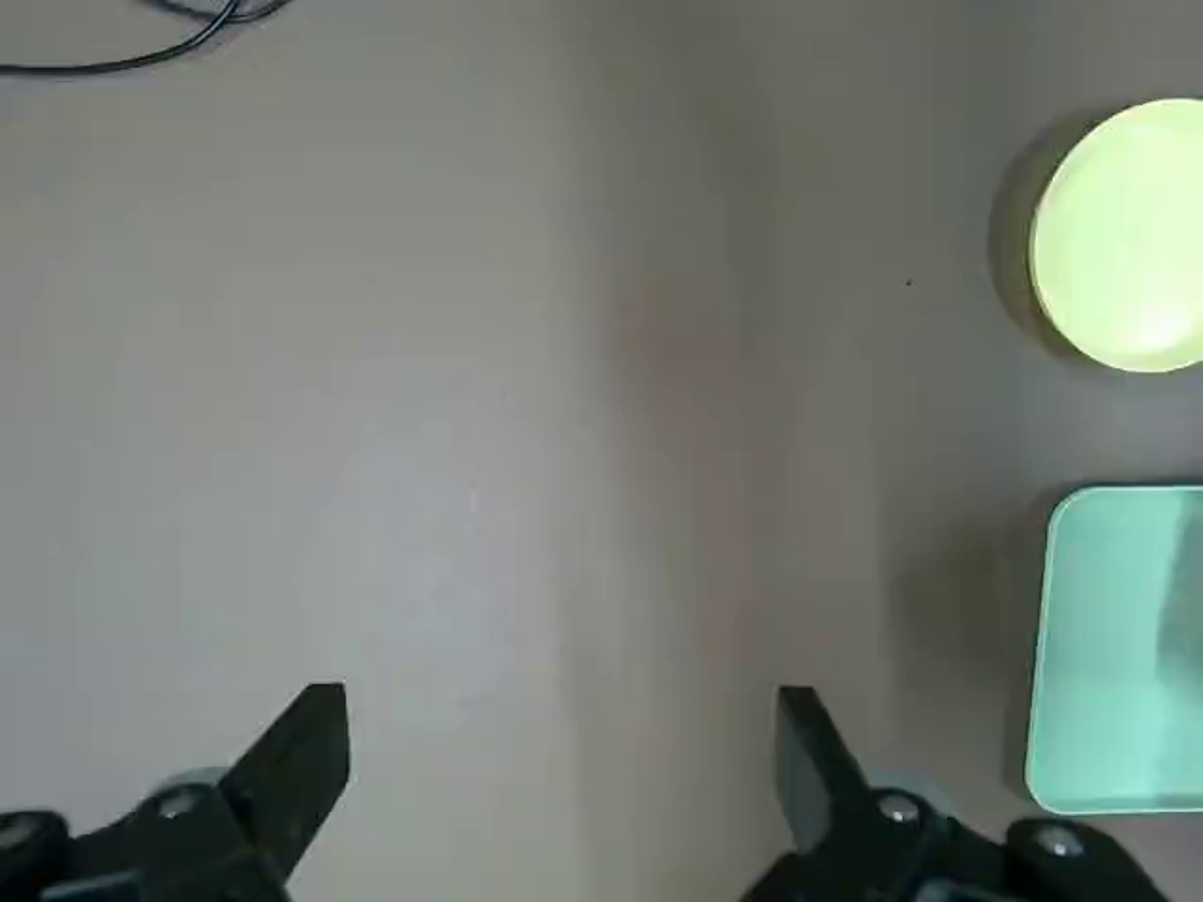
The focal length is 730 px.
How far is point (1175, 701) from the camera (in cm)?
57.4
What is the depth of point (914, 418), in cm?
53.7
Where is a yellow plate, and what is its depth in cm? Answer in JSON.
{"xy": [1117, 226], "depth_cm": 51.9}
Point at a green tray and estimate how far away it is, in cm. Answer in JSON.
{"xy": [1117, 686], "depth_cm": 57.0}
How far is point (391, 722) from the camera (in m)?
0.55
